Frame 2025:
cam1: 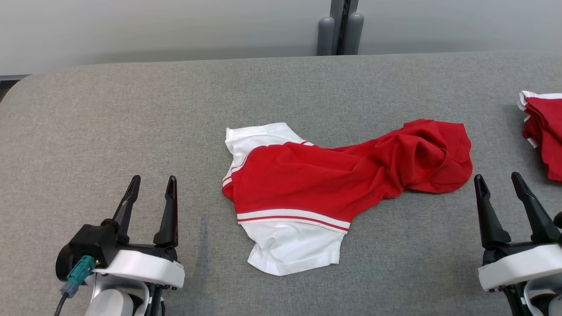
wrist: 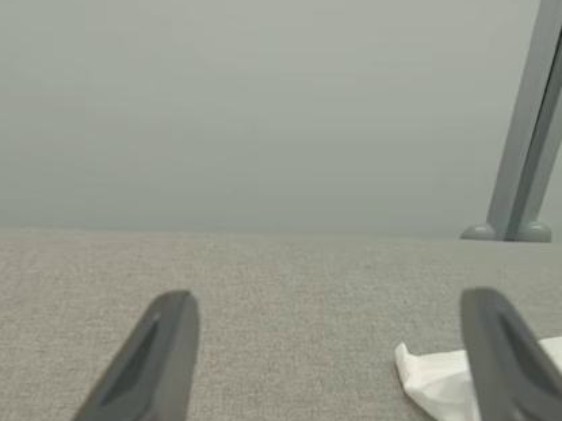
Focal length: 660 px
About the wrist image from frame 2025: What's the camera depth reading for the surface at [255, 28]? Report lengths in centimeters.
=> Approximately 64.6 cm.
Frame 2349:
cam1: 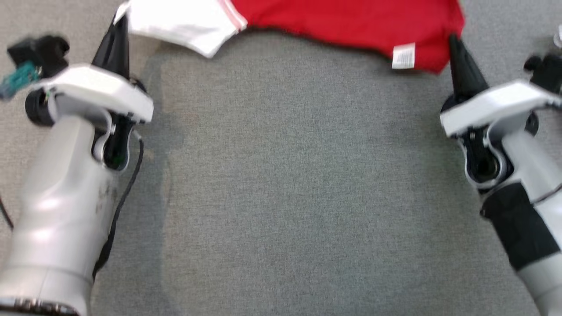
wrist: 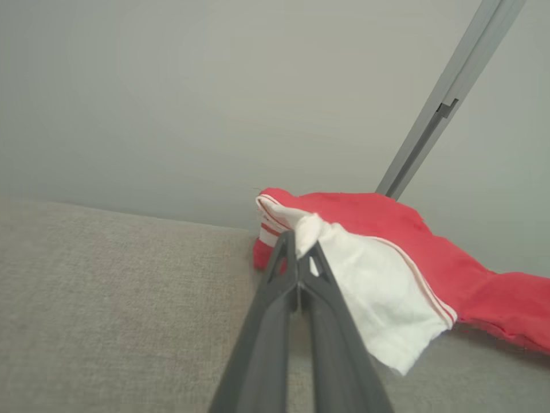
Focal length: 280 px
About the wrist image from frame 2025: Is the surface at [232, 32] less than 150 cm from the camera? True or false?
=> true
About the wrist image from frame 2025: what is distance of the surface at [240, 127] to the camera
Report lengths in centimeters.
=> I'd estimate 68.9 cm.
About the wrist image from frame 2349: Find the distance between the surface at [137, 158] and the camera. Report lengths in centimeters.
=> About 41.6 cm from the camera.
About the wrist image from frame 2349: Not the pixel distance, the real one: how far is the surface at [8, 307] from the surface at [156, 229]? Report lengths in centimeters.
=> Straight line: 10.0 cm.
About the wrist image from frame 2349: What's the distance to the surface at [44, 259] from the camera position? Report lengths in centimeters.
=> 18.2 cm from the camera.
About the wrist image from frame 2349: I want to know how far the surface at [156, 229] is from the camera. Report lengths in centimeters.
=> Approximately 23.4 cm.
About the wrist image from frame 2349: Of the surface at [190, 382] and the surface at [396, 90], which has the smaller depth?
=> The surface at [190, 382] is closest.
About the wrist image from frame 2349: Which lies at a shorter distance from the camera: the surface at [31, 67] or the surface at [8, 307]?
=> The surface at [8, 307], I think.
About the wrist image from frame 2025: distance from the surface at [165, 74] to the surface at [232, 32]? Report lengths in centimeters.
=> It comes to 7.7 cm.
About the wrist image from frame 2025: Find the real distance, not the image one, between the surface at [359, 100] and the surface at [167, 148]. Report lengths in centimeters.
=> Around 20.1 cm.
